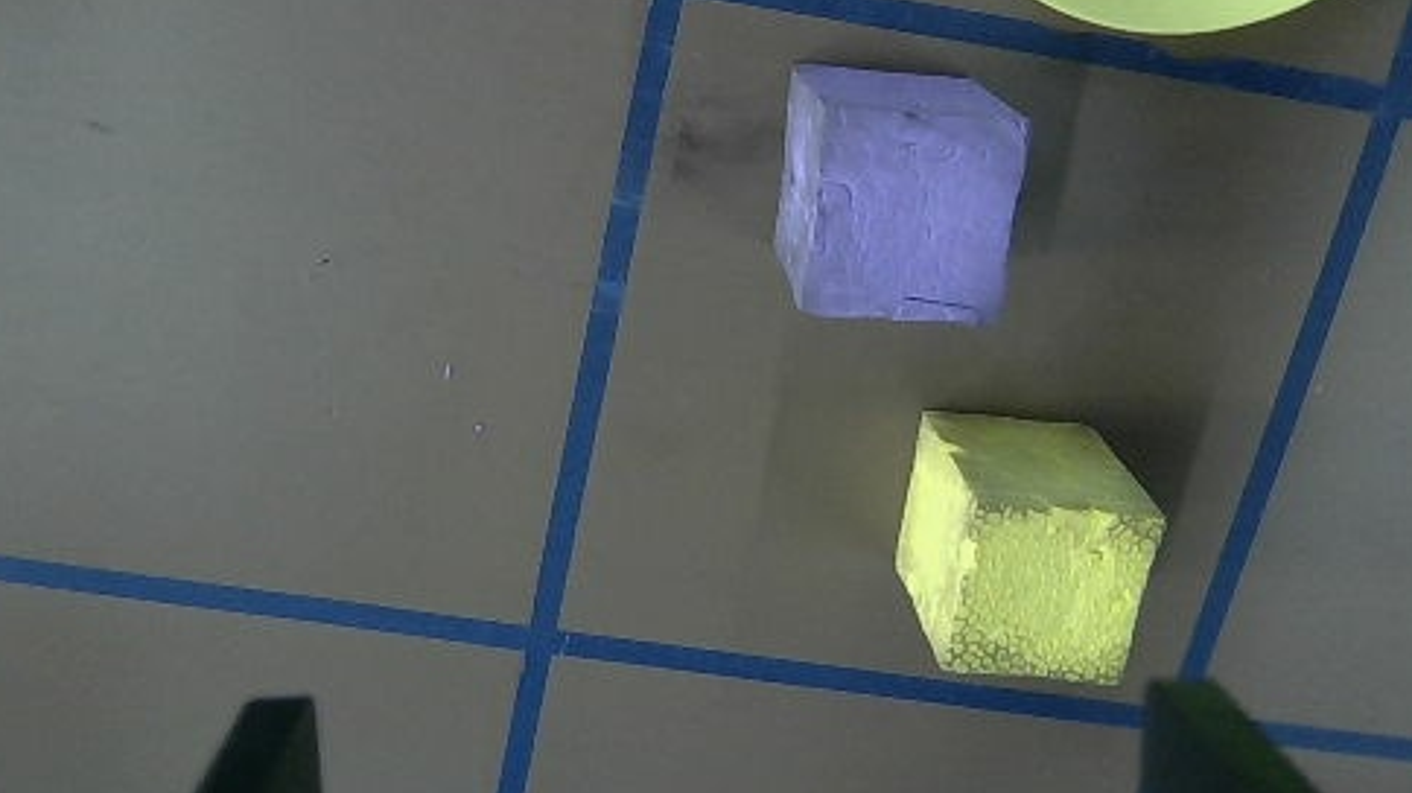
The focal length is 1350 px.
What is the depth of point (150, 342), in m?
0.440
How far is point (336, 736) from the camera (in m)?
0.488
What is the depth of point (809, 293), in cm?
38.2
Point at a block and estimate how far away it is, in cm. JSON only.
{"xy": [1031, 534], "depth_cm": 40.3}
